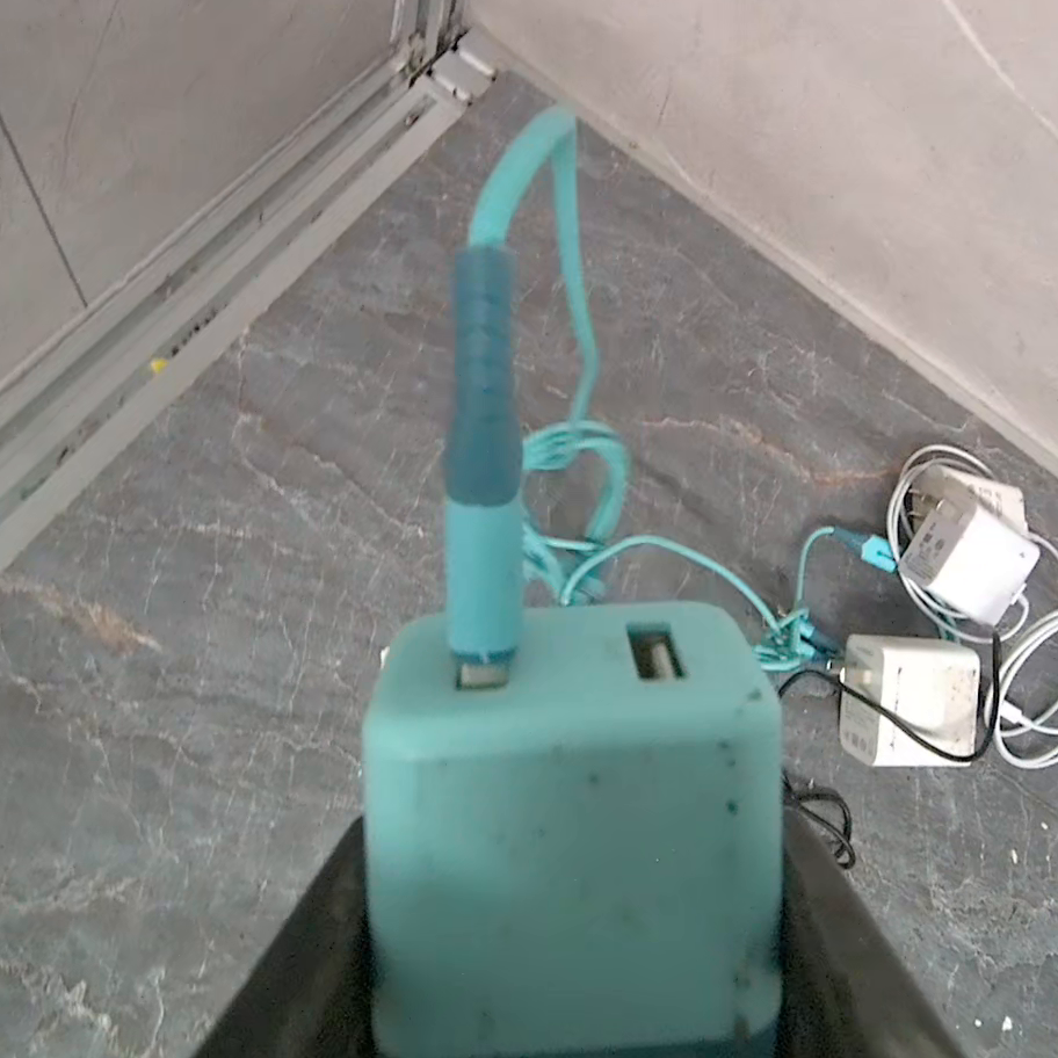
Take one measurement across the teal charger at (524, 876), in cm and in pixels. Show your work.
Actual size ≈ 3.9 cm
Opposite edges: (366, 883), (780, 867)
Apparent size = √((780 − 366)² + (883 − 867)²) = 414 px
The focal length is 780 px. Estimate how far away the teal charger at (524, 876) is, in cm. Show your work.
Depth = focal length × actual size ÷ apparent size = 780 × 3.9 ÷ 414 = 7.3 cm
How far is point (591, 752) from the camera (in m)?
0.070
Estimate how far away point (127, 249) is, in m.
0.421
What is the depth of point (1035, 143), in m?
0.411
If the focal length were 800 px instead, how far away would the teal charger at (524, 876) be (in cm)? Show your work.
Depth = focal length × actual size ÷ apparent size = 800 × 3.9 ÷ 414 = 7.5 cm
